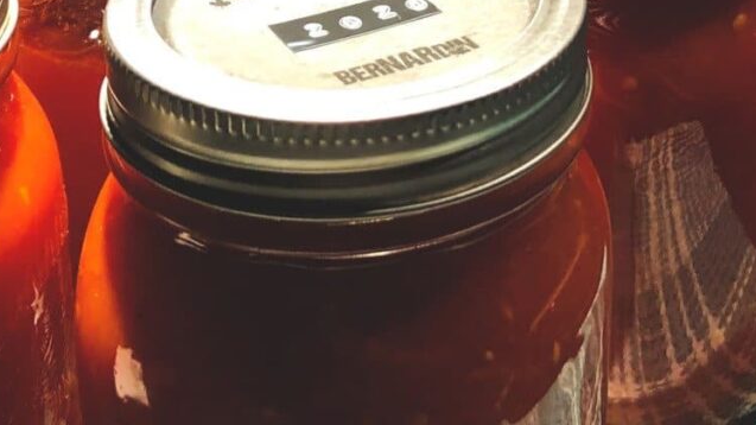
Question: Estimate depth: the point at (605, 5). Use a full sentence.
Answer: The depth of the point at (605, 5) is 14.1 inches.

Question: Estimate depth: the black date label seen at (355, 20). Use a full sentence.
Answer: The depth of the black date label seen at (355, 20) is 12.4 inches.

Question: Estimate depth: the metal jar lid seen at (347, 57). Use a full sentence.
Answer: The depth of the metal jar lid seen at (347, 57) is 11.9 inches.

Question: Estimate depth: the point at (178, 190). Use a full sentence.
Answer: The depth of the point at (178, 190) is 11.6 inches.

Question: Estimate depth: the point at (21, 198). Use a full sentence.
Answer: The depth of the point at (21, 198) is 13.2 inches.

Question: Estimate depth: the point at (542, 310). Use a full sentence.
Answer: The depth of the point at (542, 310) is 12.1 inches.

